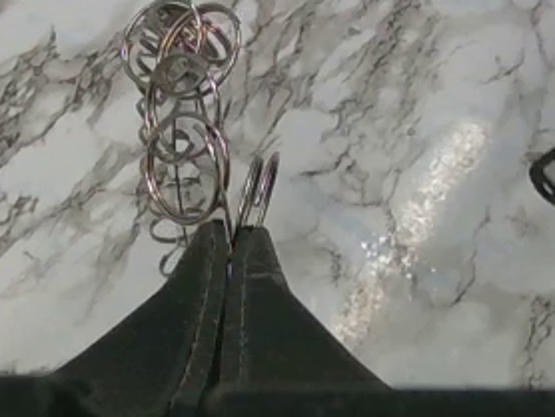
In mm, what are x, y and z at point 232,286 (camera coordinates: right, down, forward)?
(-6, 11, 111)

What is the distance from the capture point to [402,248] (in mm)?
386

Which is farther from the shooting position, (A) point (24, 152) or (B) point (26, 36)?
(B) point (26, 36)

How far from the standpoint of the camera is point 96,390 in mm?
75

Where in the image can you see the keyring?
[186, 106]

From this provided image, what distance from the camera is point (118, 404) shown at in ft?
0.232

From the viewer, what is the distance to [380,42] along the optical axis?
1.420 ft

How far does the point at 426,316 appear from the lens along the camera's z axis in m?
0.373

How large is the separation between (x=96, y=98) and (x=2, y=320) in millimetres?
128

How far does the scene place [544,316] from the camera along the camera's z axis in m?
0.370

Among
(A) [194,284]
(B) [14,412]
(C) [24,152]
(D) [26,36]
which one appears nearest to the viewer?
(B) [14,412]

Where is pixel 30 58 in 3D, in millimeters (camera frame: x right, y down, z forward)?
(-142, -87, 443)

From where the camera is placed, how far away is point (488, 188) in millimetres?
396

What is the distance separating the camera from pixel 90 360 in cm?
8.5

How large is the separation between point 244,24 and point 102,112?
9.5cm

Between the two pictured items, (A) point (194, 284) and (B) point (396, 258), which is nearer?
(A) point (194, 284)

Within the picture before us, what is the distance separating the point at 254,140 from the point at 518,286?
151mm

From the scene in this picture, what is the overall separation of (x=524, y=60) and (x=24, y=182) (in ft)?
0.908
